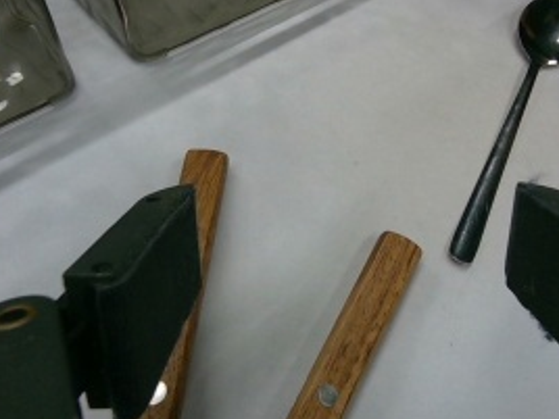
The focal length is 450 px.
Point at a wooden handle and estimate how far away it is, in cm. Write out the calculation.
Location: (378, 288)
Endpoints: (334, 328), (374, 347)
Apparent span = sqrt((374 - 334)^2 + (347 - 328)^2) = 44 px
Actual span ≈ 1.4 cm
Depth = focal length * actual span / apparent span = 450 * 1.4 / 44 = 14.3 cm
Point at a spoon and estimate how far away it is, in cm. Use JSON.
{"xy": [551, 21], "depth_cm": 24.4}
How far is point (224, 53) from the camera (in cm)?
21.5
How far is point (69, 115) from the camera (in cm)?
18.3
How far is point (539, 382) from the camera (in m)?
0.152
